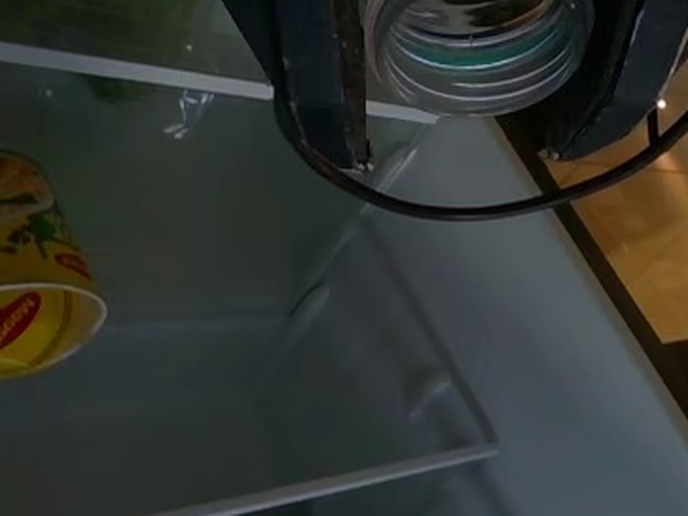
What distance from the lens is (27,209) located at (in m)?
0.41

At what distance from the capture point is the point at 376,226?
0.61 meters

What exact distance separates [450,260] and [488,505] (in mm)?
171

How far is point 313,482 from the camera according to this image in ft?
1.43

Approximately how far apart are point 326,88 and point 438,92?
1.9 cm

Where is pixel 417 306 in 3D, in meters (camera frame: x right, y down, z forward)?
(0.057, 0.037, 0.571)

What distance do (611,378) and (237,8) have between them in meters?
0.42

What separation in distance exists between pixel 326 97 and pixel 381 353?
523mm

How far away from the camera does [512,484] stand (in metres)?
0.50

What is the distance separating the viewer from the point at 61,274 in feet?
1.29

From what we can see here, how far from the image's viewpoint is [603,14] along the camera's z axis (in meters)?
0.08

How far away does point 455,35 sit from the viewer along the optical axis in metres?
0.09

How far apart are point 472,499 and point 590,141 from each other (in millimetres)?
467

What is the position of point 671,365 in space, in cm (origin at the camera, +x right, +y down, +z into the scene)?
(19.7, 6.5, 44.3)

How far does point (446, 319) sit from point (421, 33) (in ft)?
1.53

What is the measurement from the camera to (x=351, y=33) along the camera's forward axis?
80 mm

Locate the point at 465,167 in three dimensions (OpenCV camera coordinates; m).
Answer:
(0.088, -0.065, 0.539)

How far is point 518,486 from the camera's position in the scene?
497 mm
